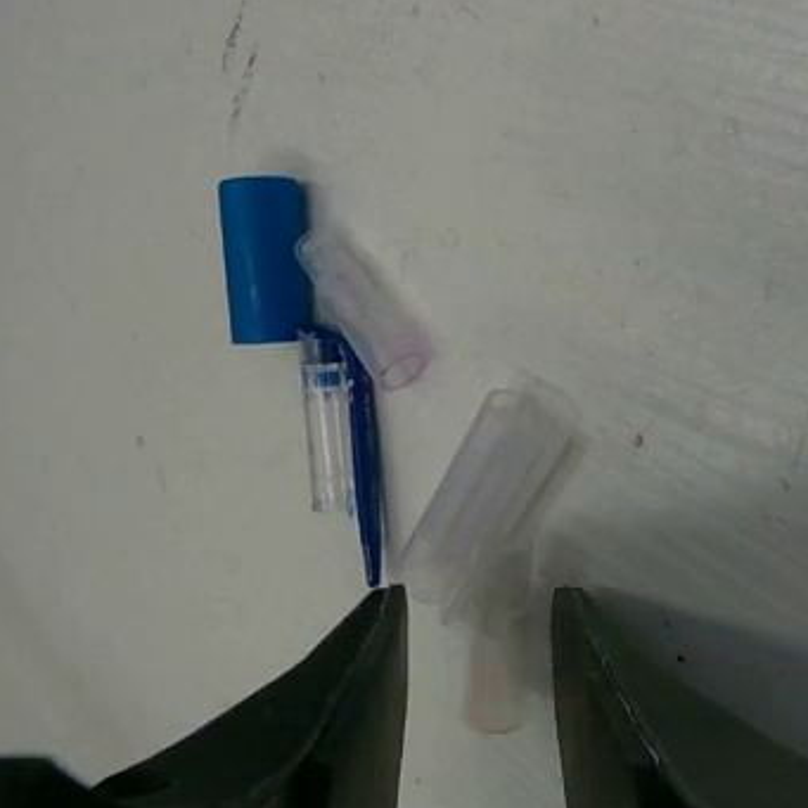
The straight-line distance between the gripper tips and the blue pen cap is 77 millimetres.
